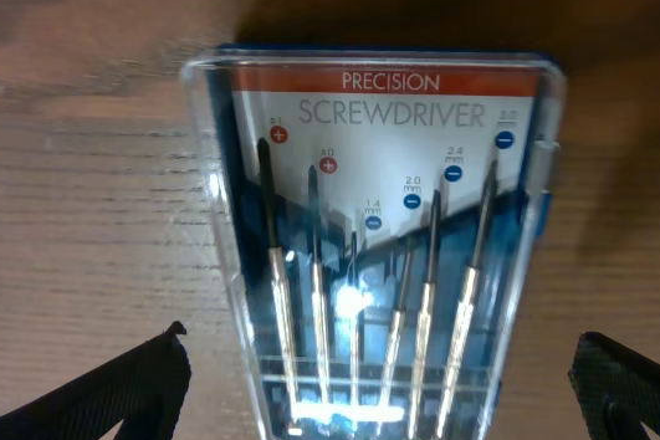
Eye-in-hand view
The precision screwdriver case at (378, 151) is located 2.0 in from the end effector's fingertips.
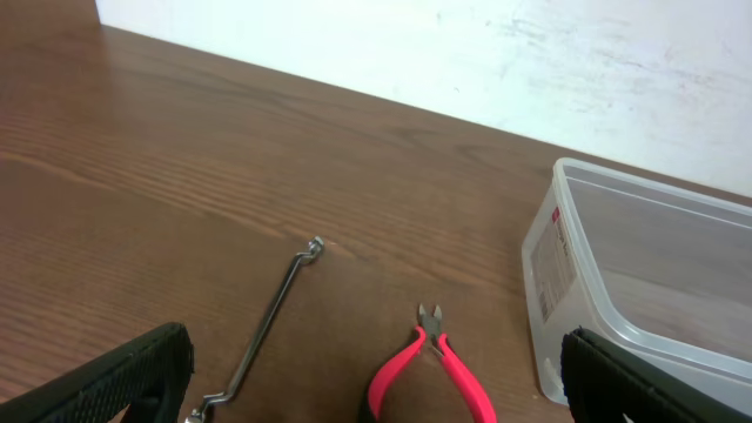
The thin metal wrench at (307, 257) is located 8.9 in from the end effector's fingertips.
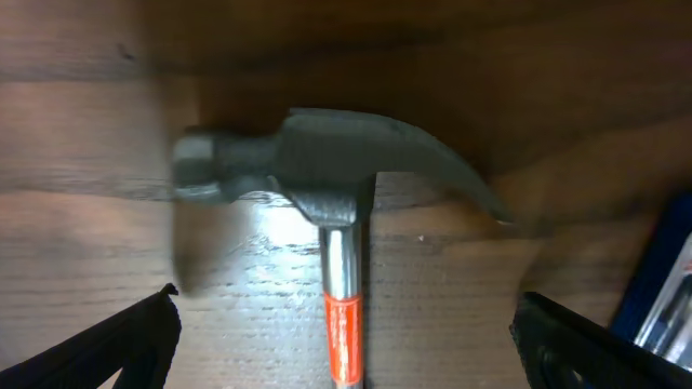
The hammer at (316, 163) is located 1.9 in from the end effector's fingertips.
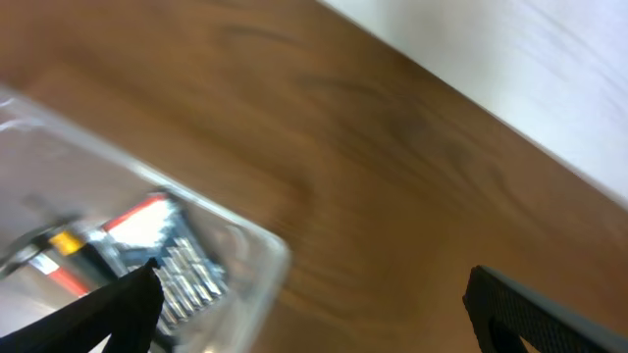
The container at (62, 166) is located 13.4 in from the end effector's fingertips.
